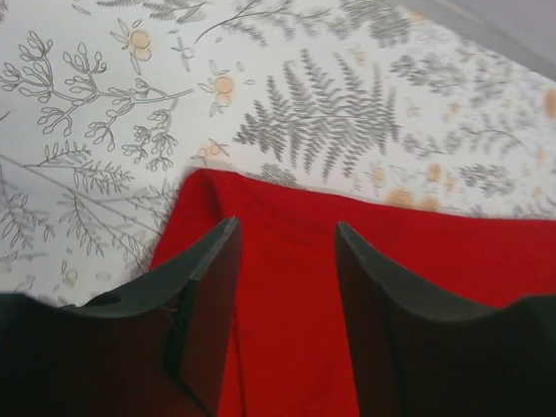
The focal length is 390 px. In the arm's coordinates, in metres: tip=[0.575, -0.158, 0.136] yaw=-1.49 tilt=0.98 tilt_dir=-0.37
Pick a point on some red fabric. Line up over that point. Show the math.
Red fabric: at (288, 369)
Where the gripper would land: (185, 205)
Gap right in the picture ≈ 0.077 m
Gap up in the picture ≈ -0.128 m
Picture right, in the arm's axes = (cos(yaw), sin(yaw)) = (cos(-1.49), sin(-1.49)) = (0.081, -0.997)
Picture up, in the arm's axes = (-sin(yaw), cos(yaw)) = (0.997, 0.081)
Move = gap right · picture right + gap up · picture up = 0.077 · (0.081, -0.997) + (-0.128) · (0.997, 0.081) = (-0.121, -0.087) m
New position = tip + move = (0.575, -0.158) + (-0.121, -0.087) = (0.454, -0.245) m
Distance to move = √((-0.121)² + (-0.087)²) = 0.149 m
Lined up already (within 0.02 m)? 0.149 ≥ 0.02, so no
